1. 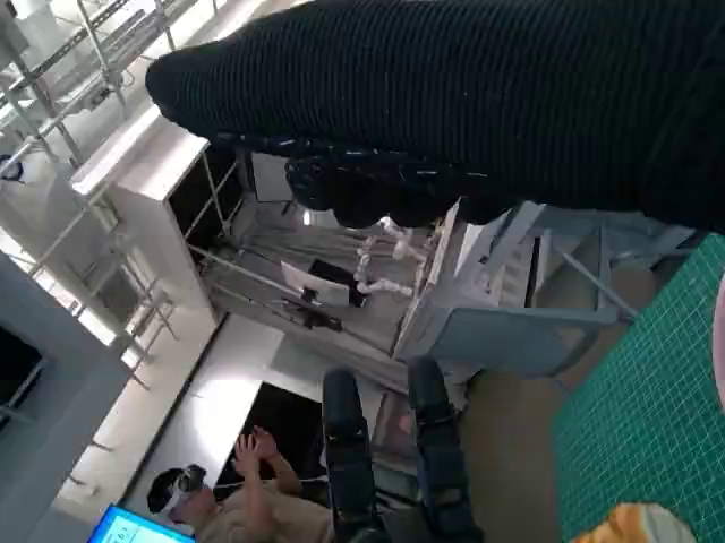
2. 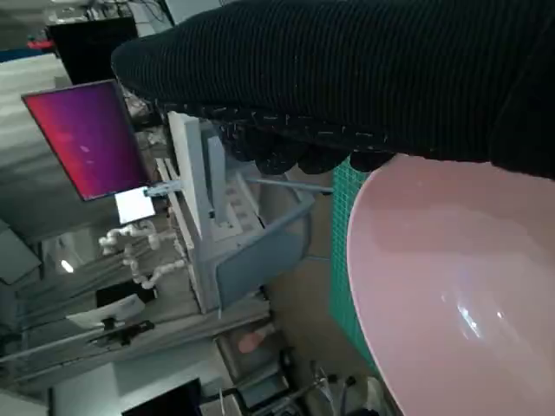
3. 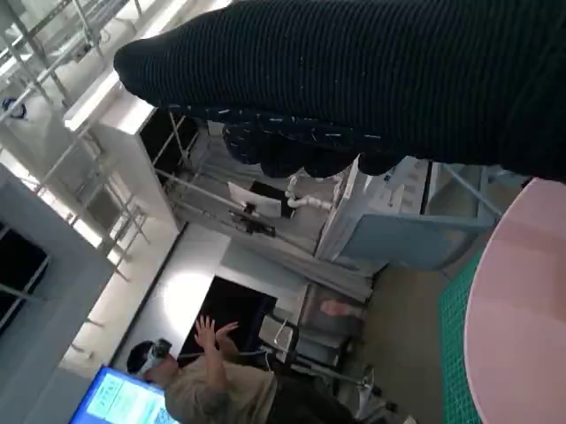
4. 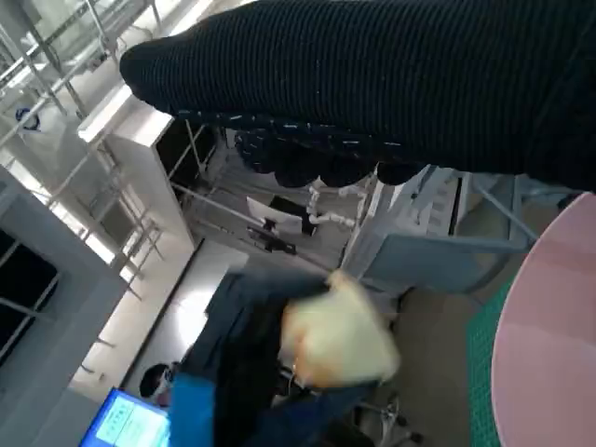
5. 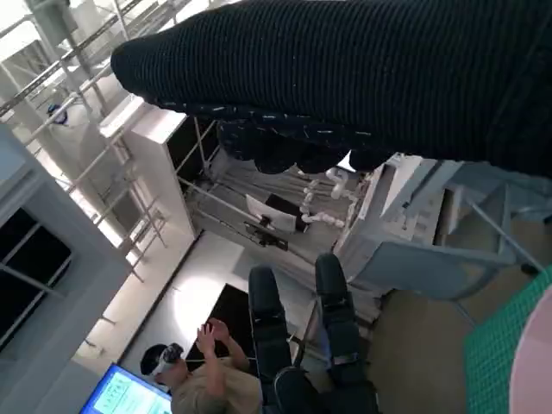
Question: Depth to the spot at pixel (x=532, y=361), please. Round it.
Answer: Approx. 0.3 metres.

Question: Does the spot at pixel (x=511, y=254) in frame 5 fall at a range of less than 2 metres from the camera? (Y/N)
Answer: Y.

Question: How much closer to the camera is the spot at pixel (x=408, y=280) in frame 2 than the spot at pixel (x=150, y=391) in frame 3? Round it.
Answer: 2.4 metres.

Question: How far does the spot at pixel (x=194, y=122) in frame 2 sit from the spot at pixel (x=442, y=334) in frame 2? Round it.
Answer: Approx. 1.0 metres.

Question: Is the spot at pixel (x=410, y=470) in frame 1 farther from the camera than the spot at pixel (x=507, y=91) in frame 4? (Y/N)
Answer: Y.

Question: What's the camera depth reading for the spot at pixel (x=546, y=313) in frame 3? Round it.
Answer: Approx. 0.3 metres.

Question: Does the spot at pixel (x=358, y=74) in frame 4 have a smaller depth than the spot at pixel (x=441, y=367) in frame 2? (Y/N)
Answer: Y.

